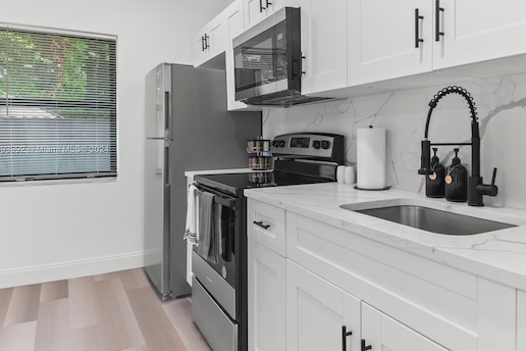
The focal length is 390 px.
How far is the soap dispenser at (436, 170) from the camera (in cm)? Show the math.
Edge pixels: (436, 148), (434, 198)
Physical span ≈ 20.9 cm
Apparent span = √((436 - 434)² + (198 - 148)²) = 50 px
Depth = focal length × physical span / apparent span = 390 × 20.9 / 50 = 163.0 cm
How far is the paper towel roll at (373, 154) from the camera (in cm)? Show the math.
Edge pixels: (370, 126), (369, 190)
Physical span ≈ 30.9 cm
Apparent span = √((370 - 369)² + (190 - 126)²) = 64 px
Depth = focal length × physical span / apparent span = 390 × 30.9 / 64 = 188.3 cm
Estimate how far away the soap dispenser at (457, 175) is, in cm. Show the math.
Edge pixels: (456, 148), (456, 202)
Physical span ≈ 20.8 cm
Apparent span = 202 - 148 = 54 px
Depth = focal length × physical span / apparent span = 390 × 20.8 / 54 = 150.2 cm
